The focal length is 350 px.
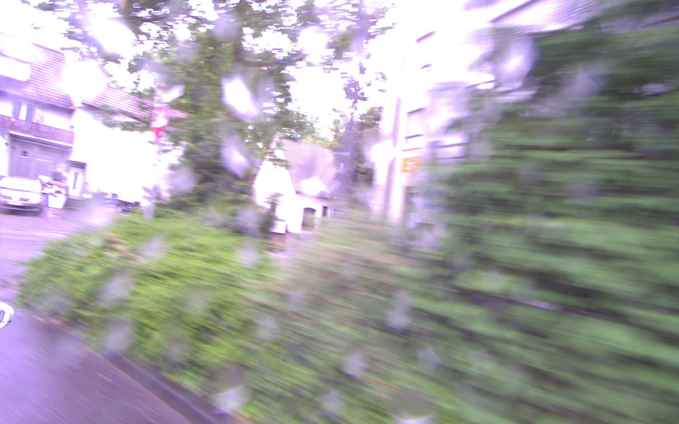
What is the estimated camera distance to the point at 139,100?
7194 millimetres

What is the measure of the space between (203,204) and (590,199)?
5824 mm

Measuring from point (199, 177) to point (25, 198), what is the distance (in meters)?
15.7

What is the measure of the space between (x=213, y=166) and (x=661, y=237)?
6.13 meters

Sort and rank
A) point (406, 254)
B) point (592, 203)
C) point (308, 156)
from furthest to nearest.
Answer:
point (308, 156)
point (406, 254)
point (592, 203)

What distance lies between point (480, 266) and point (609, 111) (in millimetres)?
967

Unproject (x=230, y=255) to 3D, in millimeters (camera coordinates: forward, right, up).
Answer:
(3652, -1155, -340)

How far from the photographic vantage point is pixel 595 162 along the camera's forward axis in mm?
1803

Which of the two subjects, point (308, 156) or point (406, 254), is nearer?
point (406, 254)

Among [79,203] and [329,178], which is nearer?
[79,203]

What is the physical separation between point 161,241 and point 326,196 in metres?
32.9

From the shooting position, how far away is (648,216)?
60.7 inches

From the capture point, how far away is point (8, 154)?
22968mm

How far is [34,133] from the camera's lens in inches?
920

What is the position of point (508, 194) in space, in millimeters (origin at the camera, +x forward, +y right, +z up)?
(1862, 894, 136)

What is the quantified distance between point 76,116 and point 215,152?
25779mm

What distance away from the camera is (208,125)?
7.19 m

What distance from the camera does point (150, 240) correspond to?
424cm

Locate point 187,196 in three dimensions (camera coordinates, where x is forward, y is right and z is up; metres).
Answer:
(6.19, -2.72, 0.43)

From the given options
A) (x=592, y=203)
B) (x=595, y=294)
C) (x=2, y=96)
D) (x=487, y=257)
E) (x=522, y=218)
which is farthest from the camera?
(x=2, y=96)

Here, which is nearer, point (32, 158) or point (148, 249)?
point (148, 249)

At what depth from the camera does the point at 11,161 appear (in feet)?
77.2

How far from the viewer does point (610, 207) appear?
1620 millimetres
